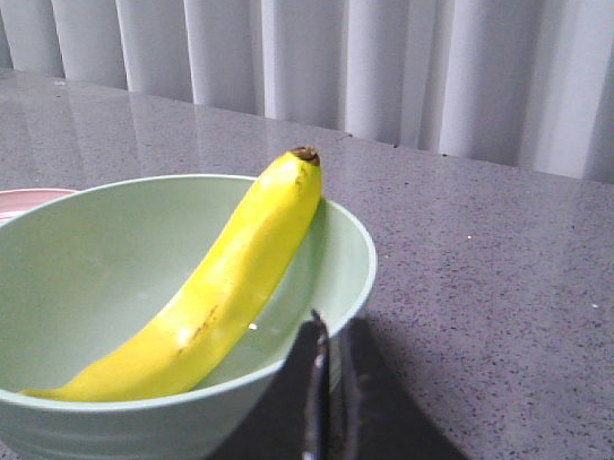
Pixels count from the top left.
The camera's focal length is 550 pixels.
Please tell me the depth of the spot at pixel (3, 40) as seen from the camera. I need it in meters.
Roughly 1.093 meters
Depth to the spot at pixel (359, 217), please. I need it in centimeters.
Roughly 51.4 centimeters
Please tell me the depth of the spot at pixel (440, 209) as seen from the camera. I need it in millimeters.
Roughly 527 millimeters
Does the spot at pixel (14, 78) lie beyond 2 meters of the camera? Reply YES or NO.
NO
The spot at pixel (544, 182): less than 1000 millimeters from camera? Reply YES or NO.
YES
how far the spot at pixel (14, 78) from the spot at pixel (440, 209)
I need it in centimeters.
Roughly 86.9 centimeters
